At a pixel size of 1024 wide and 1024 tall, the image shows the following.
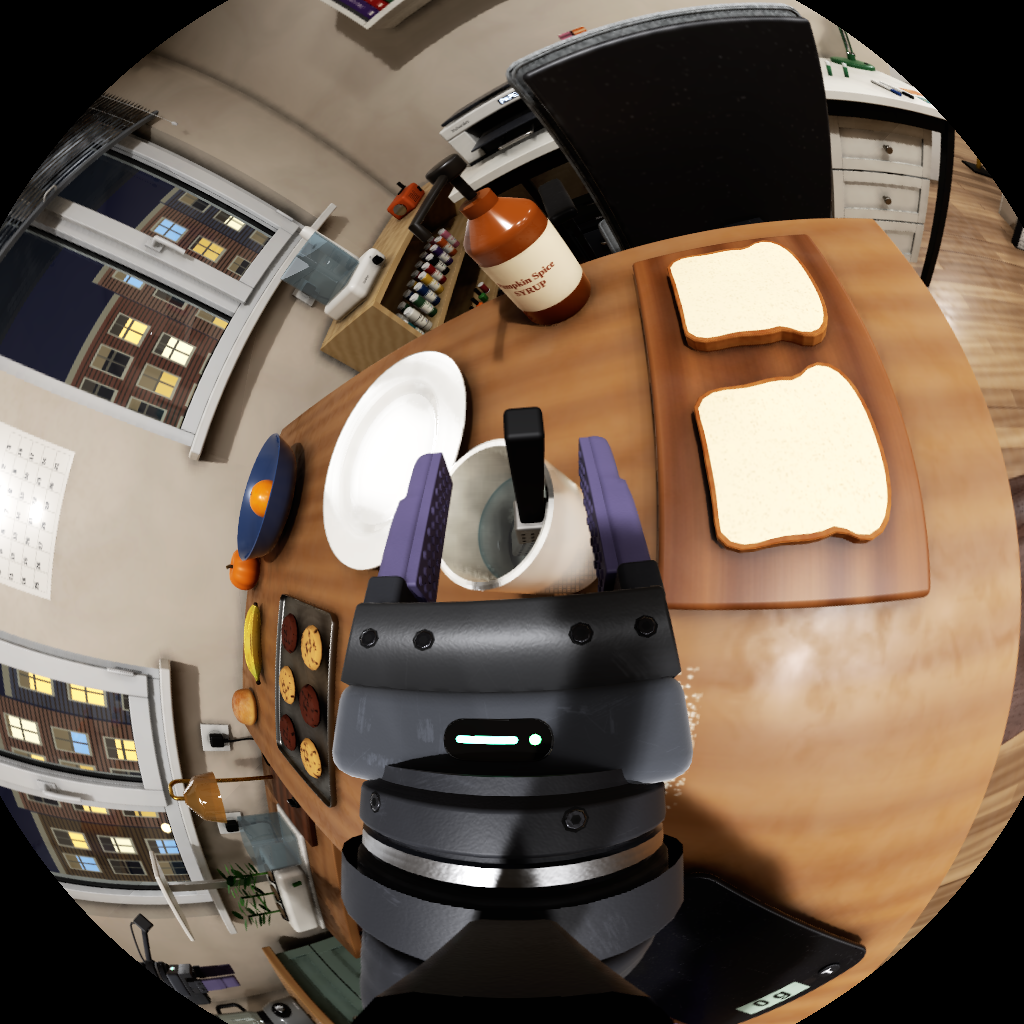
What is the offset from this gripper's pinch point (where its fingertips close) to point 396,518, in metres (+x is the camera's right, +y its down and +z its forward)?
(-0.036, 0.021, -0.024)

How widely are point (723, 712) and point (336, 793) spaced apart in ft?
1.610

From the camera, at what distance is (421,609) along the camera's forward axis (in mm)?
72

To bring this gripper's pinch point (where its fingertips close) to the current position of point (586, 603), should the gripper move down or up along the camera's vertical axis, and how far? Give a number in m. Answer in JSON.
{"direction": "down", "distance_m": 0.037}

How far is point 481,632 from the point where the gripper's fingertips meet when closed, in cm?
7.6

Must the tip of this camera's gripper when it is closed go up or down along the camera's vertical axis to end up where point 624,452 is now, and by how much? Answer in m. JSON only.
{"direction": "up", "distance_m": 0.024}

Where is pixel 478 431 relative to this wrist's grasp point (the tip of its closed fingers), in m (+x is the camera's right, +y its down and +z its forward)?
(-0.032, -0.059, 0.203)

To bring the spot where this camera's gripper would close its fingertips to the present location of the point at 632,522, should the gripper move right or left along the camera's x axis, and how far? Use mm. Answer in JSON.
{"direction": "right", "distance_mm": 33}

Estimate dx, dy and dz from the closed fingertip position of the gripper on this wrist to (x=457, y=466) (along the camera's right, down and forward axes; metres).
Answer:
(-0.031, -0.007, 0.070)

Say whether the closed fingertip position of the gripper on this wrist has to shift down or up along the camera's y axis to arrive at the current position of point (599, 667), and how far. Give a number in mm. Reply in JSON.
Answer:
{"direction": "down", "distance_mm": 47}

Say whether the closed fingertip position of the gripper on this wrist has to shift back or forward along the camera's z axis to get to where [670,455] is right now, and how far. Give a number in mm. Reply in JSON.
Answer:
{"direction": "forward", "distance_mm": 76}

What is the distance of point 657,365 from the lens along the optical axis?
22.3 cm

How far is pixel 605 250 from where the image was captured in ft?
3.500

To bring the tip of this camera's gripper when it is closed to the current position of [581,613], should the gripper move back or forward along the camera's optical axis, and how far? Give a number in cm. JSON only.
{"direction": "back", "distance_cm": 6.2}

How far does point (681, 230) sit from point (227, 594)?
1.219 meters

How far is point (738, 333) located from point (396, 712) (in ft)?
0.858

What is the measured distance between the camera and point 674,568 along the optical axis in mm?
188

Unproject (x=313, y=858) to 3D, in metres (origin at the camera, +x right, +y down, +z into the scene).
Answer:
(-0.450, 0.786, 0.425)

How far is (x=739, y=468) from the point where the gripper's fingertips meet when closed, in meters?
0.131

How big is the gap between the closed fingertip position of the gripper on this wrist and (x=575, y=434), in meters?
0.154
